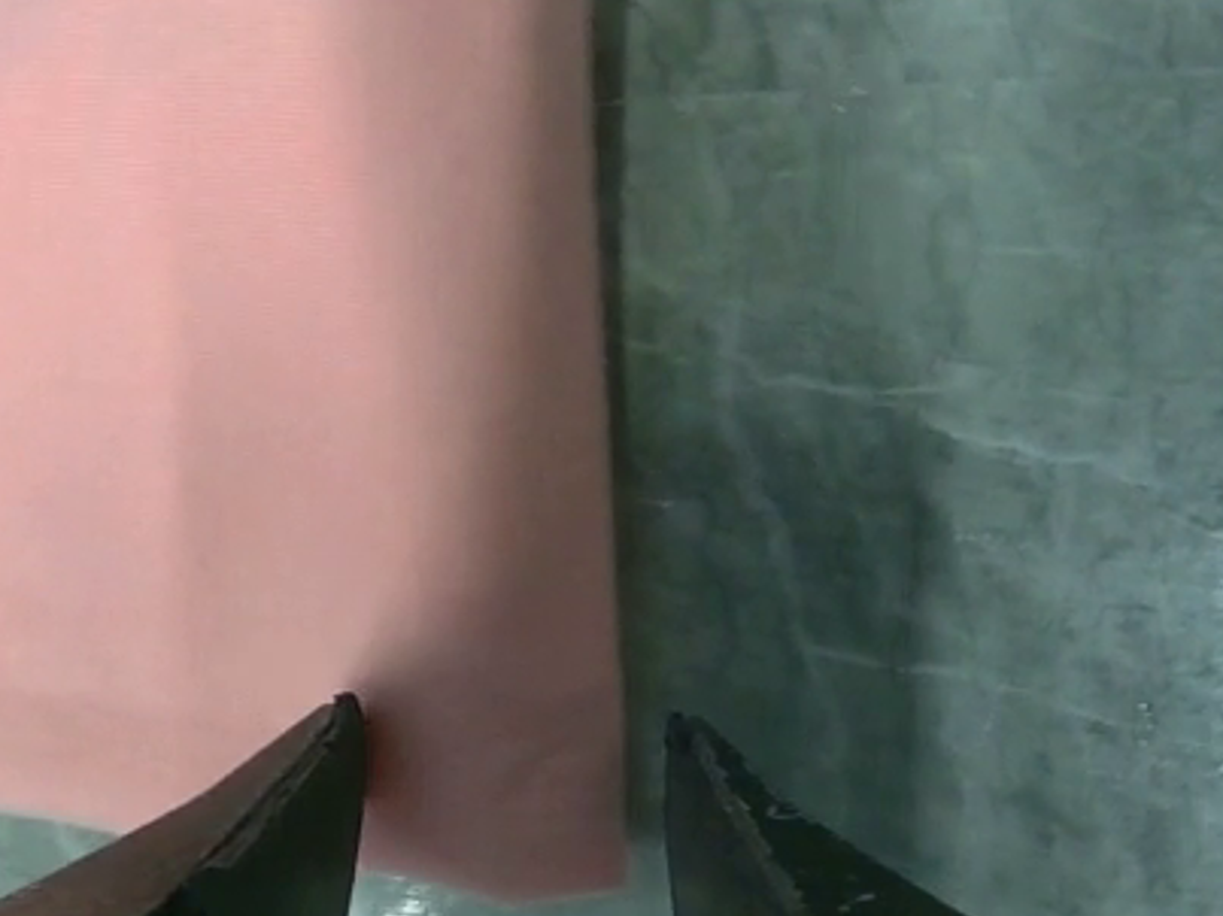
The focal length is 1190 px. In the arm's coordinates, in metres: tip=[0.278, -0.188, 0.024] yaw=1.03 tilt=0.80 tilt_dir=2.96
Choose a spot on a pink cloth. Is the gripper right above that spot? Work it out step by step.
Pink cloth: at (101, 380)
Where the gripper would land: (525, 732)
Gap right in the picture ≈ -0.060 m
Gap up in the picture ≈ 0.045 m
Picture right, in the arm's axes = (cos(yaw), sin(yaw)) = (cos(1.03), sin(1.03)) = (0.515, 0.857)
Picture up, in the arm's axes = (-sin(yaw), cos(yaw)) = (-0.857, 0.515)
Move = gap right · picture right + gap up · picture up = -0.060 · (0.515, 0.857) + 0.045 · (-0.857, 0.515) = (-0.069, -0.028) m
Target = tip + move = (0.278, -0.188) + (-0.069, -0.028) = (0.209, -0.216) m
Distance to move = √((-0.069)² + (-0.028)²) = 0.074 m
Lined up (within 0.02 m)? 0.074 ≥ 0.02, so no
